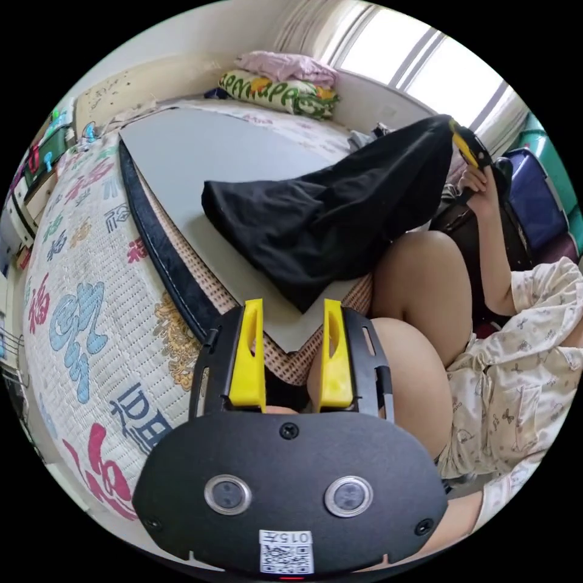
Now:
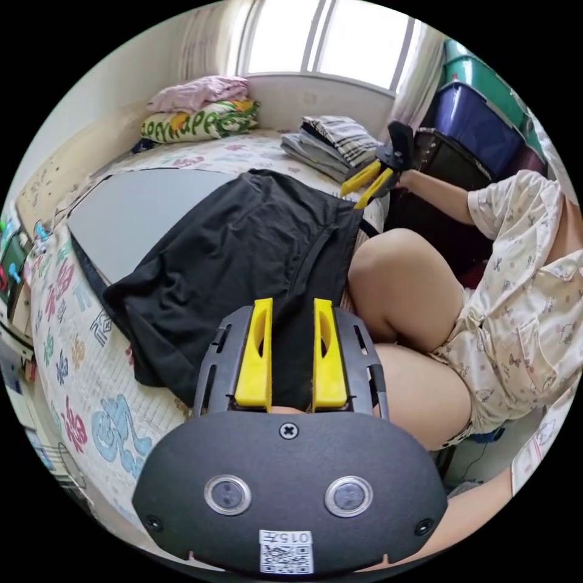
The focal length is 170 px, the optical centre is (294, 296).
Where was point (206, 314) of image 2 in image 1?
[230, 235]
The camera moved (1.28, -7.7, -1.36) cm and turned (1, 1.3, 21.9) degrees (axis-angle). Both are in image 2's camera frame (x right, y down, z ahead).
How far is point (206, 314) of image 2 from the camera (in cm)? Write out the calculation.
Same point in image 1: (230, 235)
Lens distortion: too large to triangulate
Estimated depth ≈ 26.3 cm
